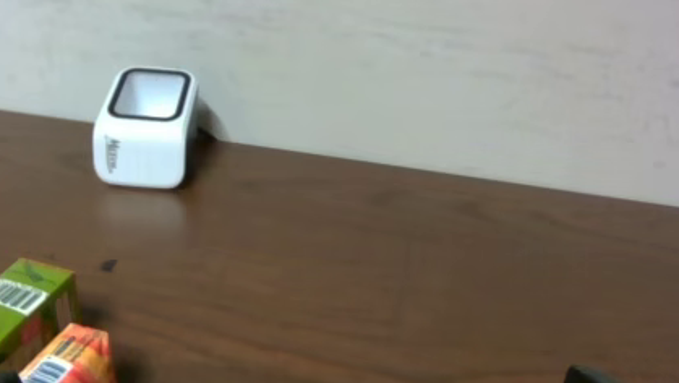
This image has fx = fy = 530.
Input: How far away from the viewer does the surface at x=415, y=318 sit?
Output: 37.7 cm
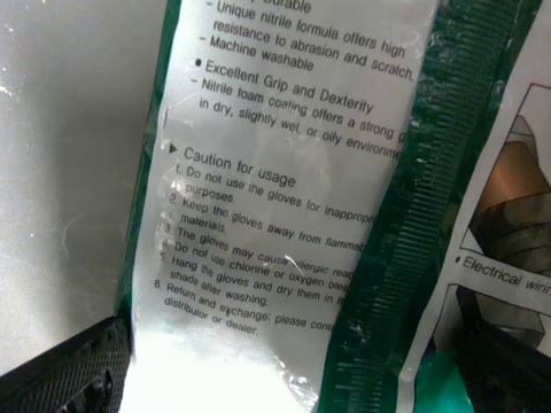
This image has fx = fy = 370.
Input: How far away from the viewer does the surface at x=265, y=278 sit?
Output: 8.8 cm
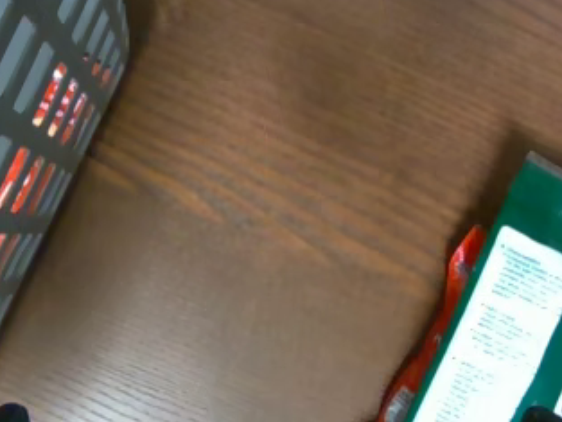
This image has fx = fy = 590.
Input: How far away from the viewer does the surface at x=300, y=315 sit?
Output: 36.8 cm
